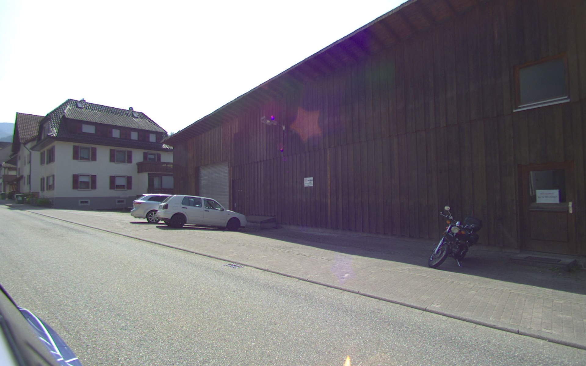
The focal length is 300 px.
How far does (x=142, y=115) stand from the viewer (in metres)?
41.3

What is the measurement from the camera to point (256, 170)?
17207 millimetres

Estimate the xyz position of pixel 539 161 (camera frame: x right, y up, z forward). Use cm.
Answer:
(598, 48, 725)

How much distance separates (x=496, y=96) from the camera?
7.86 metres

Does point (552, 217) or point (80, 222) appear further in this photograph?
point (80, 222)

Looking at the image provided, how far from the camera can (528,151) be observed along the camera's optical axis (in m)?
7.28

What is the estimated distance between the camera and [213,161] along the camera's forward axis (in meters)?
22.1

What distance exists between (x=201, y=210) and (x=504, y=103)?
1115cm

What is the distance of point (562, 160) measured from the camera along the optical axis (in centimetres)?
692

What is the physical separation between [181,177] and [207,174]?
16.8ft

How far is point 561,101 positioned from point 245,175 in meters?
14.5

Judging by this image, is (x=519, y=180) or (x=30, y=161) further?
(x=30, y=161)

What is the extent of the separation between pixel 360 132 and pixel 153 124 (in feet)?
118

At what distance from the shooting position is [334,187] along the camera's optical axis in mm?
12341

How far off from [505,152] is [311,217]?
7.64 m

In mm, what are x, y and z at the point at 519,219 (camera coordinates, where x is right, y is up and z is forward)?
(5651, -883, 7438)

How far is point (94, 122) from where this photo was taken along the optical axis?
33138 mm

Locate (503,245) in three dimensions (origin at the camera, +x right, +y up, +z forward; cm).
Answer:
(548, -157, 775)

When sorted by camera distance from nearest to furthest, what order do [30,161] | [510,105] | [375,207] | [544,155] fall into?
[544,155]
[510,105]
[375,207]
[30,161]

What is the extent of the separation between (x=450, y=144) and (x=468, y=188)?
1.34 meters

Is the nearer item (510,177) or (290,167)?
(510,177)

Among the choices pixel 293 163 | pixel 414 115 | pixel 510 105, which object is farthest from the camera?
pixel 293 163

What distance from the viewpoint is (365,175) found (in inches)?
439
